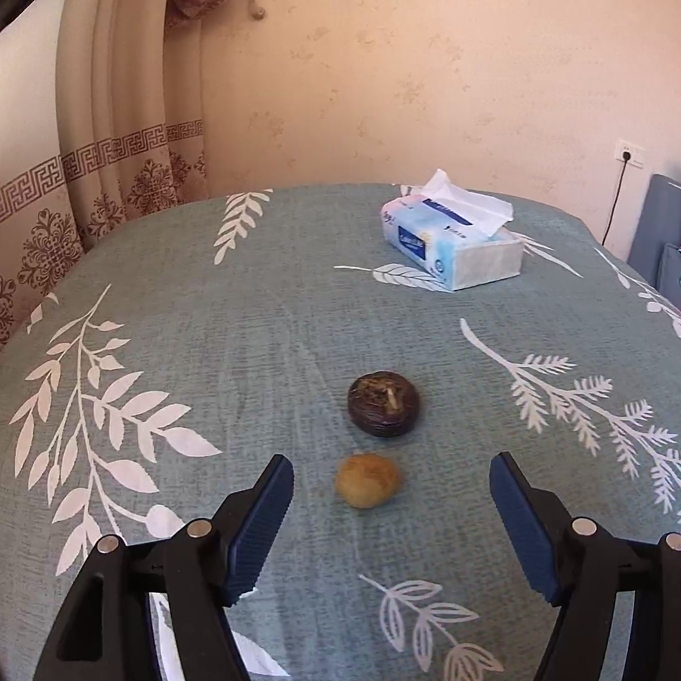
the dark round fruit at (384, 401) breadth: 3.8 centimetres
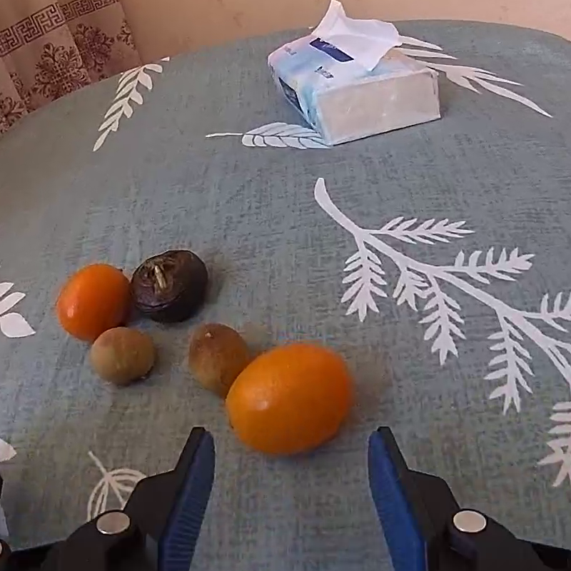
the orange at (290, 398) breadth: 4.3 centimetres
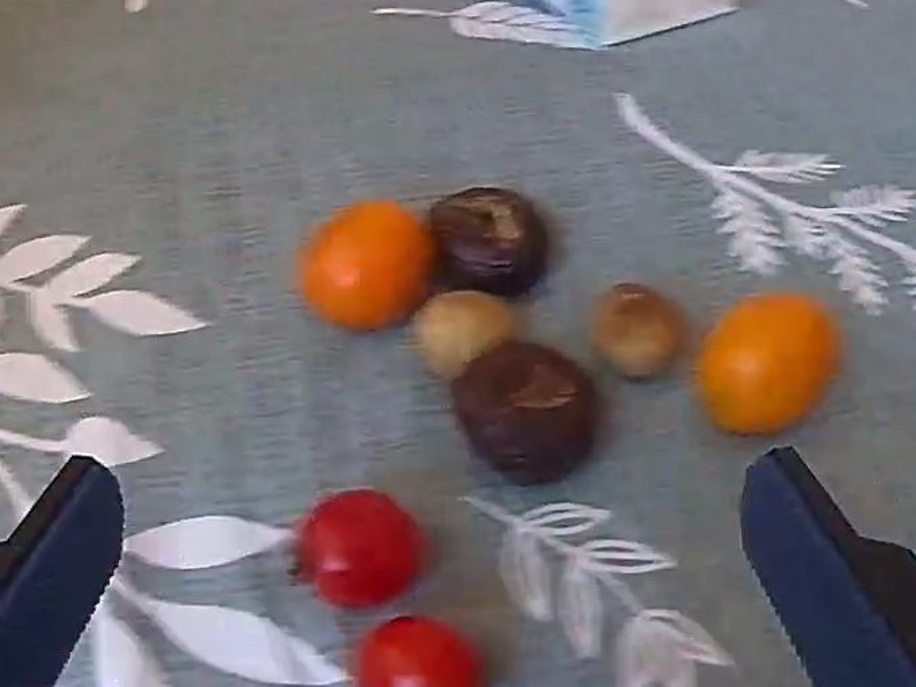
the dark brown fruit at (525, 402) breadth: 3.8 centimetres
